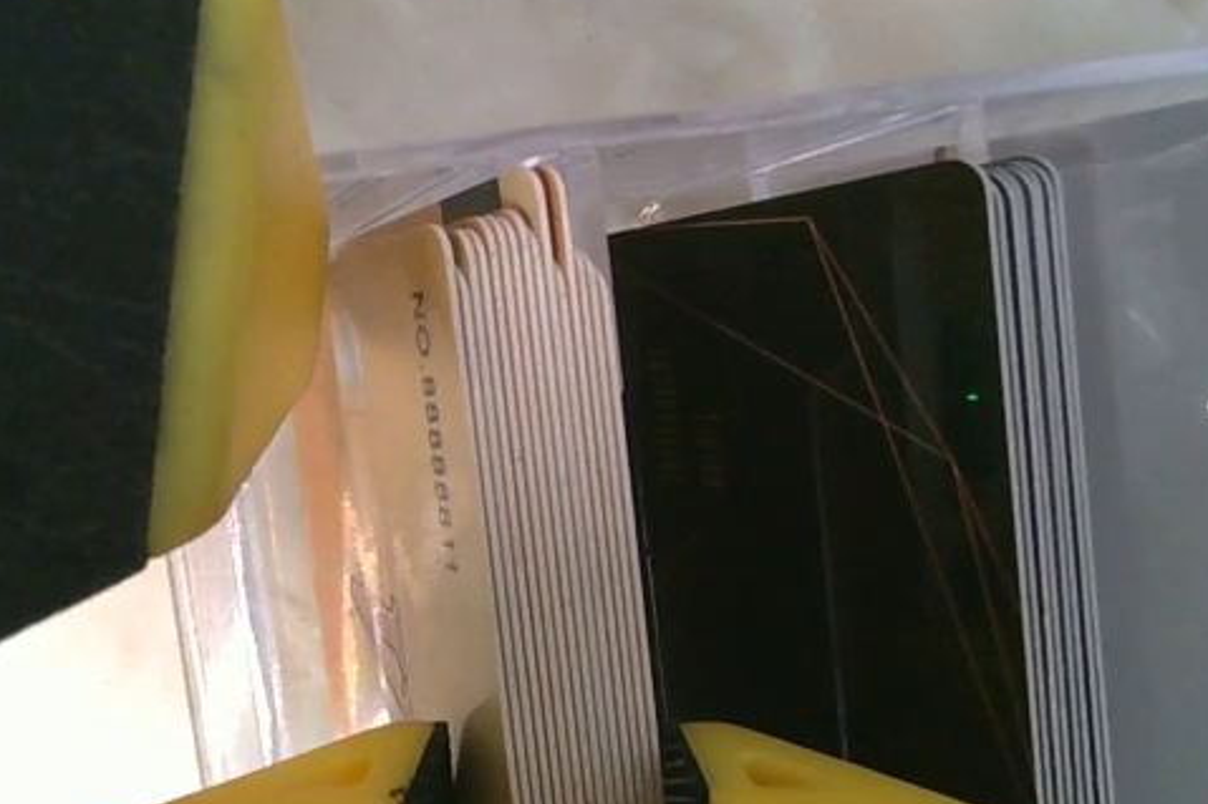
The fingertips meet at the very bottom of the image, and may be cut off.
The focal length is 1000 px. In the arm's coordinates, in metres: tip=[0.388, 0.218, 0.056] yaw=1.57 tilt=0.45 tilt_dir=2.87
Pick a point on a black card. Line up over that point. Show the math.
Black card: at (808, 512)
Spot straight below the gripper: (561, 771)
Offset right in the image ≈ 0.021 m
Offset up in the image ≈ 0.025 m
Image right, in the arm's axes = (cos(yaw), sin(yaw)) = (cos(1.57), sin(1.57)) = (0.001, 1.000)
Image up, in the arm's axes = (-sin(yaw), cos(yaw)) = (-1.000, 0.001)
Move = offset right * image right + offset up * image up = 0.021 * (0.001, 1.000) + 0.025 * (-1.000, 0.001) = (-0.025, 0.021) m
Goal = tip + move = (0.388, 0.218) + (-0.025, 0.021) = (0.363, 0.239) m
Length of the move = sqrt((-0.025)^2 + 0.021^2) = 0.033 m
Lined up before moving (within 0.02 m)? 0.033 >= 0.02, so no
